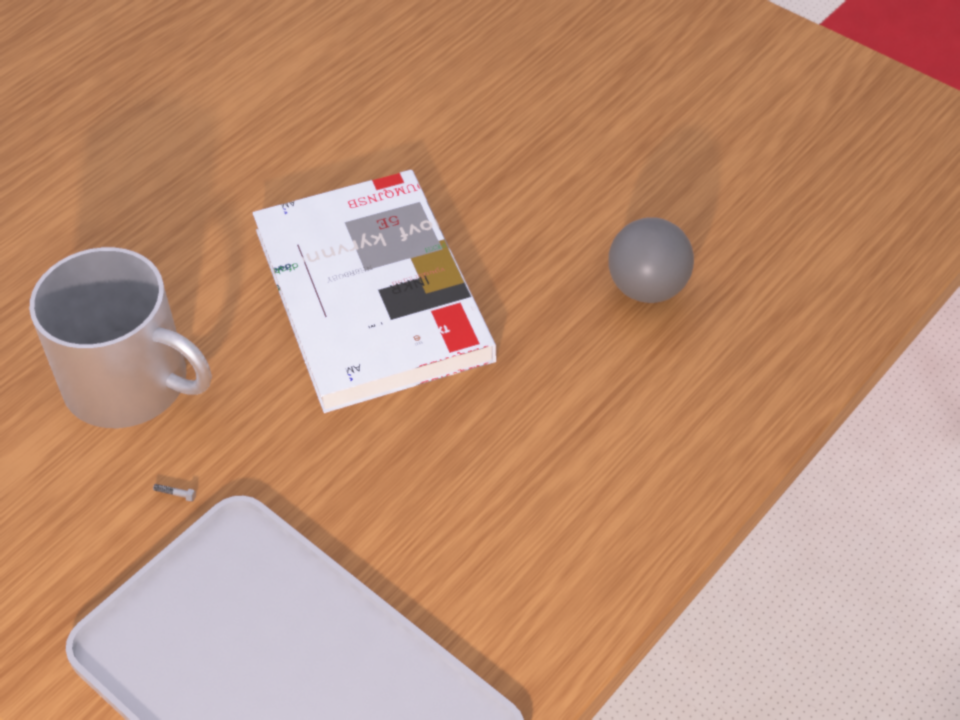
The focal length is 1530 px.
Need depth of the book located at <372, 290> from the camera.
110.4 centimeters.
Tell me how far it is between the book located at <372, 290> and the bolt located at <176, 492>.
20.6 centimeters.
Give me the range from the camera to the mug located at <106, 312>.
108.9 centimeters.
Would the bolt located at <176, 492> be more than 200 centimeters from the camera in this shot? (Y/N)
N.
What's the camera depth reading for the spot at <373, 254>?
112.6 centimeters.
